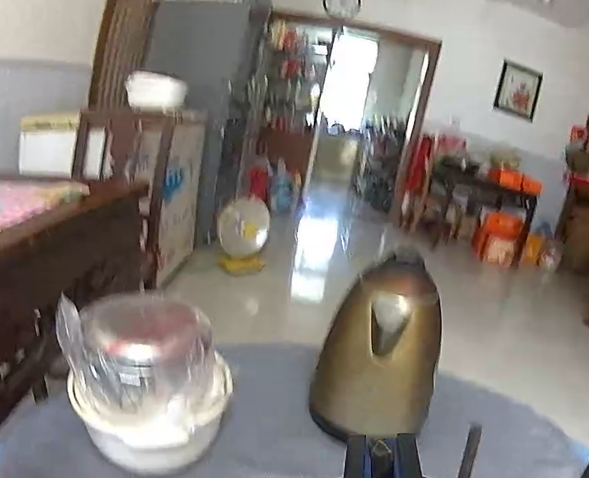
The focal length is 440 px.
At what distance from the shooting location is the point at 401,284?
0.462 metres

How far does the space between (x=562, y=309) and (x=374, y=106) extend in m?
2.798

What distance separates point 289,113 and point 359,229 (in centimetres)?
144.7

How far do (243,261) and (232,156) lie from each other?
89.1cm

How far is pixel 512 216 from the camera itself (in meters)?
3.727

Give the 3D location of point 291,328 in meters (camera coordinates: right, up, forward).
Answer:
(-0.017, -0.412, 2.012)

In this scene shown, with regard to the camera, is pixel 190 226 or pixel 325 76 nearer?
pixel 190 226

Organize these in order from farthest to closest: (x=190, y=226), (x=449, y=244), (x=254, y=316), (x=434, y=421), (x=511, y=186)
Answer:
(x=449, y=244) → (x=511, y=186) → (x=190, y=226) → (x=254, y=316) → (x=434, y=421)

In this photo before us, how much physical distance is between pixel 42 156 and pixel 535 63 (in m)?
4.384

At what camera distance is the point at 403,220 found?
171.48 inches

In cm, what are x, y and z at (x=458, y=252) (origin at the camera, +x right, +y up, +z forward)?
(148.6, -9.5, 381.6)

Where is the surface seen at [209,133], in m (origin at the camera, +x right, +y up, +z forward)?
(-0.547, 0.676, 2.692)

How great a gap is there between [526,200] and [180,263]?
2995 millimetres

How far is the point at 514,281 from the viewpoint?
3.278m

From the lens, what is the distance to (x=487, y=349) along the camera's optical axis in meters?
2.032

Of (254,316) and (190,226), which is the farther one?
(190,226)

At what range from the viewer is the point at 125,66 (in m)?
2.431

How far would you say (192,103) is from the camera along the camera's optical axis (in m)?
2.667

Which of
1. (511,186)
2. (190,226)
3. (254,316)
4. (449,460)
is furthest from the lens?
(511,186)

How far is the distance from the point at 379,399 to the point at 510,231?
3.775 metres

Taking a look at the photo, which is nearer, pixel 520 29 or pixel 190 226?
pixel 190 226

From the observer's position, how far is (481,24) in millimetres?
3824

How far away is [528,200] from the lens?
140.99 inches
